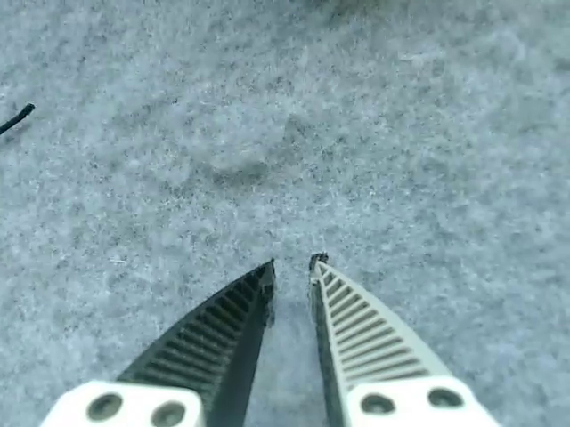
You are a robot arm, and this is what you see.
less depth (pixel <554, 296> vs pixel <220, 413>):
pixel <220, 413>
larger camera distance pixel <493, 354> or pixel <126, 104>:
pixel <126, 104>
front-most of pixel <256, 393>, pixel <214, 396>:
pixel <214, 396>
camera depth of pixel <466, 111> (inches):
5
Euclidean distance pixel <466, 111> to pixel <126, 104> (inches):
5
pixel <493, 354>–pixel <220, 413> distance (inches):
3
